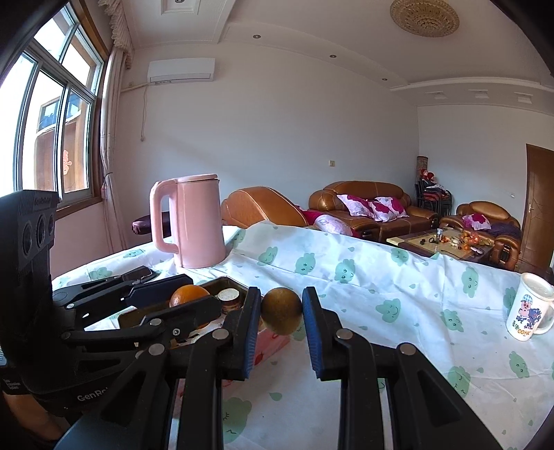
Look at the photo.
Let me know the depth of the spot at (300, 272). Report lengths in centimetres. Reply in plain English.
The range from the camera to the spot at (300, 272) is 45.2 centimetres.
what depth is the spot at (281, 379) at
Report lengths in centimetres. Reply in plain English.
Measured from the camera, the spot at (281, 379) is 20.0 centimetres away.
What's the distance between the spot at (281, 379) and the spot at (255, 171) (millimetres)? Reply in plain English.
The distance separating the spot at (281, 379) and the spot at (255, 171) is roughly 2512 millimetres.
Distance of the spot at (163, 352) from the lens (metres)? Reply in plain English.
The spot at (163, 352) lies at roughly 0.062 metres from the camera.
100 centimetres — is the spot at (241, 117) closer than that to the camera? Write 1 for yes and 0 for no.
0
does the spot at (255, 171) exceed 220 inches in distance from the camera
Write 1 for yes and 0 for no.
0
